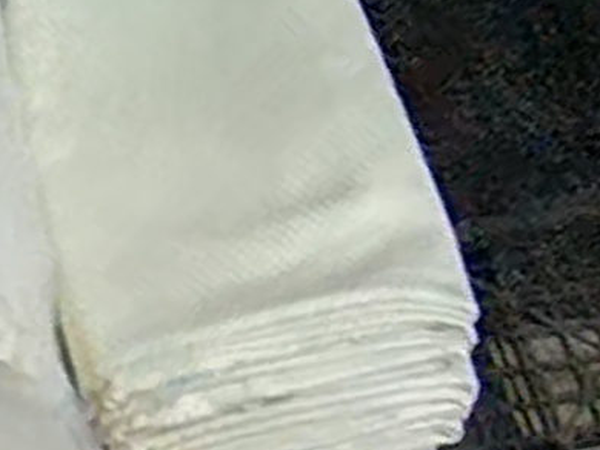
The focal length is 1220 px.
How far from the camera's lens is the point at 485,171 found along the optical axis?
2392mm

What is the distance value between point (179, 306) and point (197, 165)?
131 millimetres

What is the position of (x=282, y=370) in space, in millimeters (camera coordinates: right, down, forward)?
(-12, 102, 858)

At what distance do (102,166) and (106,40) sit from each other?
137 mm

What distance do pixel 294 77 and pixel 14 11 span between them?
0.23 m

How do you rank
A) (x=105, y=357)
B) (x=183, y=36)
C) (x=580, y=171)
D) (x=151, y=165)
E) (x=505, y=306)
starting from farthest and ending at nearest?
(x=580, y=171) > (x=505, y=306) > (x=183, y=36) > (x=151, y=165) > (x=105, y=357)

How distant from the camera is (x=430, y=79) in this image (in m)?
2.44

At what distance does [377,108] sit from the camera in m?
0.99

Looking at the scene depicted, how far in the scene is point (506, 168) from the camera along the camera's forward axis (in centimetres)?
239.3

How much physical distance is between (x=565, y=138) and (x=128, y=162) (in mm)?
1607

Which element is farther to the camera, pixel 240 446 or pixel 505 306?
pixel 505 306

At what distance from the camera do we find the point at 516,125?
2410 mm

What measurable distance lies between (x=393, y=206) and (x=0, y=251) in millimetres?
371

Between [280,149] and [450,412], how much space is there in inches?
10.02

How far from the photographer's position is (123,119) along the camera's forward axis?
3.054 feet

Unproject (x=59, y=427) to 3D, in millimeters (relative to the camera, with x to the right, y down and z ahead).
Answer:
(-155, 131, 789)

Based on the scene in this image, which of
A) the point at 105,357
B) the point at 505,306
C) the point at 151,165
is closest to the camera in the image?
the point at 105,357

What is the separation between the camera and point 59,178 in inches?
34.32

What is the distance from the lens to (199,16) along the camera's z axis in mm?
1018

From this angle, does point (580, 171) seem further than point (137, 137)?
Yes

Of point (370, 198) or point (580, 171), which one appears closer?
point (370, 198)

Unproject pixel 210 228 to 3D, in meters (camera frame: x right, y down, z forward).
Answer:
(-0.065, 0.002, 0.888)

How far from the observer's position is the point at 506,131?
2.40 metres
